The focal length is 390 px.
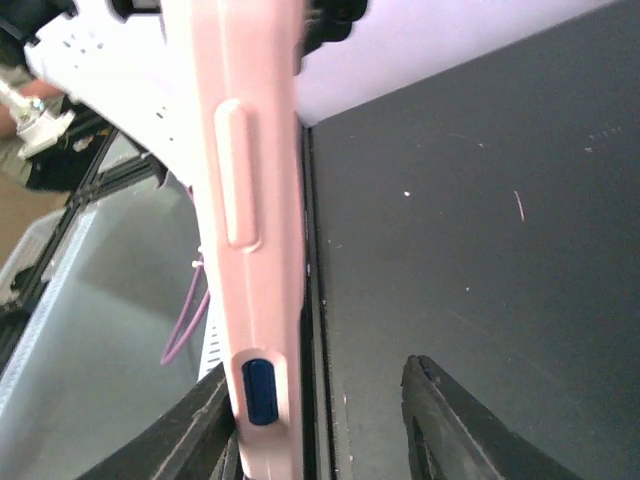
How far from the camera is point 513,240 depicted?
394 mm

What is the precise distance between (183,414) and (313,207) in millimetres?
496

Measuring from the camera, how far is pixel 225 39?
4.9 cm

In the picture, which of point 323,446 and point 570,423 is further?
point 323,446

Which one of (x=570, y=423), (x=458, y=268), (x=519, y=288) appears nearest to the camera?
(x=570, y=423)

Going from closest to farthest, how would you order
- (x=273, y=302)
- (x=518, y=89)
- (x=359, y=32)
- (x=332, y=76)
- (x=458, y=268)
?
(x=273, y=302) < (x=458, y=268) < (x=518, y=89) < (x=359, y=32) < (x=332, y=76)

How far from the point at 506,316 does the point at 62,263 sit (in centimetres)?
77.3

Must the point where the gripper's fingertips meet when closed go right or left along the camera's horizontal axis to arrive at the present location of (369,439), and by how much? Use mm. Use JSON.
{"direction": "right", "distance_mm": 43}

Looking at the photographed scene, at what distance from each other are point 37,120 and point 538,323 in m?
1.439

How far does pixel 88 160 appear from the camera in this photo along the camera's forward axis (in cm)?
126.6

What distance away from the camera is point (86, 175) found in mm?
994

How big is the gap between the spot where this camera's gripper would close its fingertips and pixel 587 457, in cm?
27.9

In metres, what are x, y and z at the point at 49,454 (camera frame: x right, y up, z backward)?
(-0.320, -0.256, -0.465)

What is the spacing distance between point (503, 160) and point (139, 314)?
1.731 ft

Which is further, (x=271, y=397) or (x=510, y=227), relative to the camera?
(x=510, y=227)

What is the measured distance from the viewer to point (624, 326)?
0.308 meters

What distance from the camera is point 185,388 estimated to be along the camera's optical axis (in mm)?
446

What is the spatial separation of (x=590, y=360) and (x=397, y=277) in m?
0.184

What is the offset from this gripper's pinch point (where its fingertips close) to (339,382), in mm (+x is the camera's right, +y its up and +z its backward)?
(20, -103, -281)

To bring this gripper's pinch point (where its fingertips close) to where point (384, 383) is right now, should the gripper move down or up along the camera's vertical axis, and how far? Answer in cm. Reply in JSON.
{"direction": "down", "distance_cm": 9.7}

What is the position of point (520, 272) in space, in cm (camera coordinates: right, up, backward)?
(19.5, -3.0, -37.1)

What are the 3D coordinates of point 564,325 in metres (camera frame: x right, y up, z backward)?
(0.209, -0.071, -0.326)

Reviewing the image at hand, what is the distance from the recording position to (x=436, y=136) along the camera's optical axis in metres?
0.540

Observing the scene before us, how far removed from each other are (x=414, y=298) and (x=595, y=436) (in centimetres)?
17.8

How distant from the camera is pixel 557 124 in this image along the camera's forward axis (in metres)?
0.465

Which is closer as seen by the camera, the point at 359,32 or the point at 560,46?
the point at 560,46

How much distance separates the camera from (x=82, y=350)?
22.11 inches
